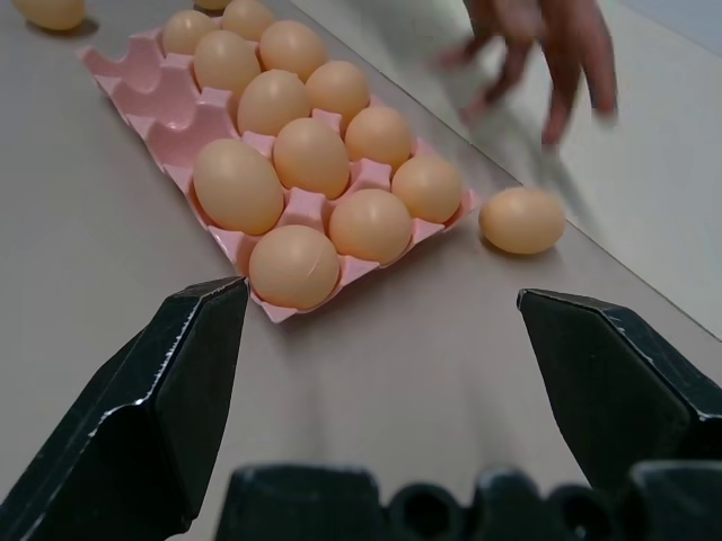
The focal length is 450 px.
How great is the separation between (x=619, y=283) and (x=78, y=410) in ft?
0.971

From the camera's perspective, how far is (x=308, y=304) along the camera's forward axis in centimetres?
19.5

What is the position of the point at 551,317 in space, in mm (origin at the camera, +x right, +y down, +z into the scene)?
(40, 10, 90)

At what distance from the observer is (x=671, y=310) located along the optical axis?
0.882 feet

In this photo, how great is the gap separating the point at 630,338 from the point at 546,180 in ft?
0.924

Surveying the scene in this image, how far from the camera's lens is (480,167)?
0.321 metres

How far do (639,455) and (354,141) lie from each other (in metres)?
0.221

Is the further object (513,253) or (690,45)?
(690,45)

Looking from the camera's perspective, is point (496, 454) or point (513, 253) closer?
point (496, 454)

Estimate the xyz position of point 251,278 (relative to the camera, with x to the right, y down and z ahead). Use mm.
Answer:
(-49, 4, 209)

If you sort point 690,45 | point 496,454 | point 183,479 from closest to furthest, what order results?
point 183,479 < point 496,454 < point 690,45

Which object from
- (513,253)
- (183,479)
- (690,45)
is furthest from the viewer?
(690,45)

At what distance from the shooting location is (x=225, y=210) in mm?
213

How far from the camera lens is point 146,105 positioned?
0.901 ft

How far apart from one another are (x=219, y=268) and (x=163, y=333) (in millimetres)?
181

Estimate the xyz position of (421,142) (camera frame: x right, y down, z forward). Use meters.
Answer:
(0.040, -0.077, 0.268)

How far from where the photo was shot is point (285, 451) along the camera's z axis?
18.7 centimetres

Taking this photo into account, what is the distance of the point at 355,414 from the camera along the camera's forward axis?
200mm

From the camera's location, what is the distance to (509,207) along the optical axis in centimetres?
25.5

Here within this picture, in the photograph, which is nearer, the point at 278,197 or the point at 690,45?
the point at 278,197

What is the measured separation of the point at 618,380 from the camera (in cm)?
6.8

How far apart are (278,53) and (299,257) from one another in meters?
0.163

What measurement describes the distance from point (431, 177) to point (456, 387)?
0.357 ft
